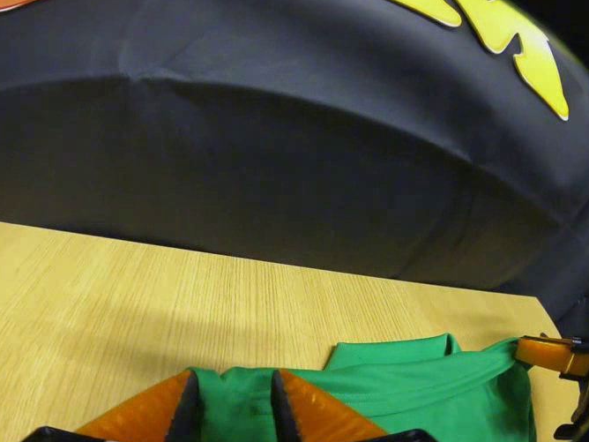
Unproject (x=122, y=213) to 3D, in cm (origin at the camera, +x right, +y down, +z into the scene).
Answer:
(-14.9, -1.2, 21.4)

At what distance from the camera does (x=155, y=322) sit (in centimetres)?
17.0

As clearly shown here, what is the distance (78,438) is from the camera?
0.040 m

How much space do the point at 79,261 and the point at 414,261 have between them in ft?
1.094

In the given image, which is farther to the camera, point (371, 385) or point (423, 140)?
point (423, 140)

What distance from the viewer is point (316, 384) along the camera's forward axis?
155 millimetres

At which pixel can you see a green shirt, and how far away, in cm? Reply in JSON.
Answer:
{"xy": [431, 382], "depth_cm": 17.7}

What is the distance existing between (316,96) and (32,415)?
300 mm

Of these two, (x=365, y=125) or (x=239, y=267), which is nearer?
(x=365, y=125)

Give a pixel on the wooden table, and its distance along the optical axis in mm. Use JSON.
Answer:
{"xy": [78, 311], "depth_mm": 150}

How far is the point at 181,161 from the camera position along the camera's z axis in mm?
198

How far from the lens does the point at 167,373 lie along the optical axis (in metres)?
0.137

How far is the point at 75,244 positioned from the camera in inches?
8.14

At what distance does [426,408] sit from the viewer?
0.157m

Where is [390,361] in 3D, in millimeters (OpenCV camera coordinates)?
(83, 123, 193)

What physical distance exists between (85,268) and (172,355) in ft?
0.395

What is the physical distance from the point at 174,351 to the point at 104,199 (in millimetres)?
157

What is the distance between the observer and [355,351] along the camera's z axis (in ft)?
0.634

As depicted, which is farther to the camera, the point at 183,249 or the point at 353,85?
the point at 183,249
